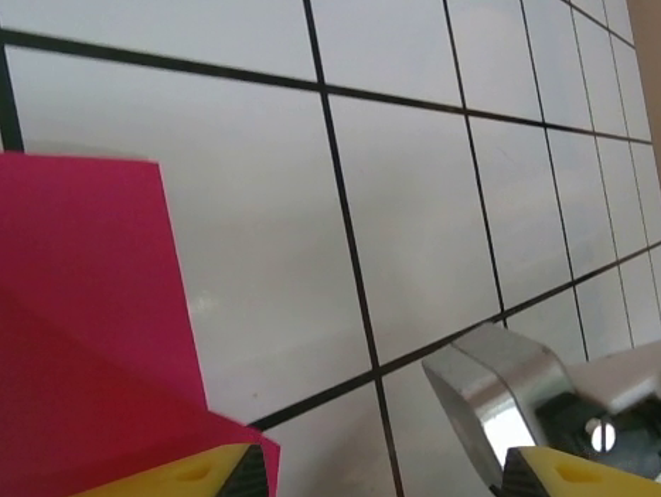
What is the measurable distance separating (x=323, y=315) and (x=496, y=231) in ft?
0.426

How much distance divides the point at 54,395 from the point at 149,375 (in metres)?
0.020

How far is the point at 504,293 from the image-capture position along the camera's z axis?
0.270 m

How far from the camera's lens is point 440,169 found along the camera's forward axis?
0.244 meters

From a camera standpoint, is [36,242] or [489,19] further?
[489,19]

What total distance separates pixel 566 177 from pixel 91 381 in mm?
324

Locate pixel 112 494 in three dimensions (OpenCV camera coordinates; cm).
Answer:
(-2.9, 3.2, 7.5)

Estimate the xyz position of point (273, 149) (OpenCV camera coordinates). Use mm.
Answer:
(-17, -30, 175)

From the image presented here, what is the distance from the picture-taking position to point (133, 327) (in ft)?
0.423

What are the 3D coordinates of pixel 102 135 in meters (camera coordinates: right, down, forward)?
(-0.053, -0.026, 0.136)

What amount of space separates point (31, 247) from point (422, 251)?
145mm

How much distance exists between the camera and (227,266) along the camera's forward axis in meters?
0.155

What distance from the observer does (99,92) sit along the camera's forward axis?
13.8 cm

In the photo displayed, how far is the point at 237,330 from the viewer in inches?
6.08

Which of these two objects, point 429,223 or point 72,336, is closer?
point 72,336

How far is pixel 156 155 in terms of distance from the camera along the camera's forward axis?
146 millimetres

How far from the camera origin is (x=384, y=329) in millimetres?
199

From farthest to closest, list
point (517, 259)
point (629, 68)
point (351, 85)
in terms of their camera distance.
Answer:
point (629, 68), point (517, 259), point (351, 85)

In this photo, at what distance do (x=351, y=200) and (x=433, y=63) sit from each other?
0.314ft

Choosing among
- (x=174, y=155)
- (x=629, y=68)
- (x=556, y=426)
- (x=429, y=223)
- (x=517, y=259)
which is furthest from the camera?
(x=629, y=68)

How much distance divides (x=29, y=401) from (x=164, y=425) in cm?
2.9

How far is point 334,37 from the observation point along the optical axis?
0.671 ft

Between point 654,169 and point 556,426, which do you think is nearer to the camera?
point 556,426
